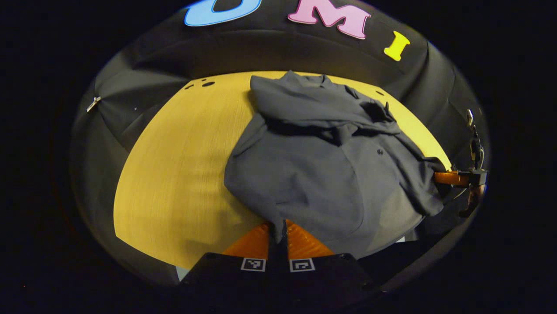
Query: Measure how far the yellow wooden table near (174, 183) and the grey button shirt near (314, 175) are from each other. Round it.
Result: 23 centimeters
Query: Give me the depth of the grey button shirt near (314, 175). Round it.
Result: 20 centimeters
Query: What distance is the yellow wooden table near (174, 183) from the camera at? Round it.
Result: 18 centimeters
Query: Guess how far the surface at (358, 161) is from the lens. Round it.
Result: 22 centimeters
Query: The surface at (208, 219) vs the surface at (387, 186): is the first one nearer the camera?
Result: Yes
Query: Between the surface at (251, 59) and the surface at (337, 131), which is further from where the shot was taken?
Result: The surface at (251, 59)
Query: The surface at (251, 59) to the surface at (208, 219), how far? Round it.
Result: 65 centimeters
